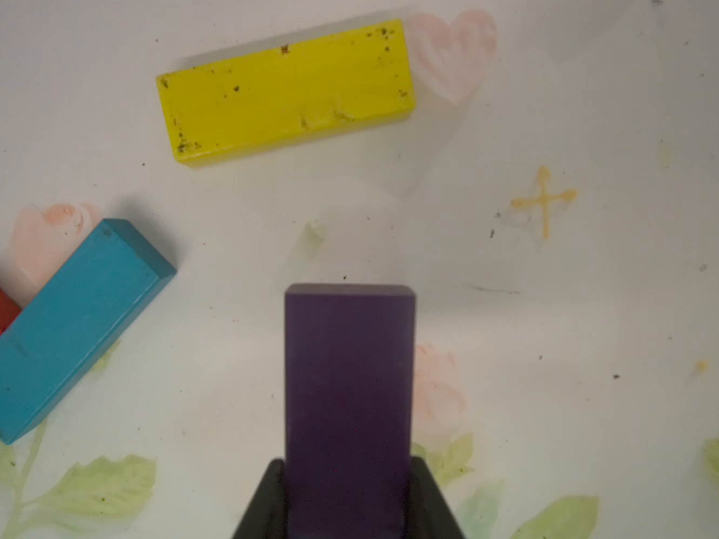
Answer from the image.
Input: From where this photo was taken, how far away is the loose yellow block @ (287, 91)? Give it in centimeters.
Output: 12.8
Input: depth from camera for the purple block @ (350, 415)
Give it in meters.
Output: 0.082
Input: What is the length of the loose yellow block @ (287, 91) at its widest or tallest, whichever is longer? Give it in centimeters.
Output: 8.8
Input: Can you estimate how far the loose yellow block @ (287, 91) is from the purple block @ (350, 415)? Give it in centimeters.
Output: 10.2
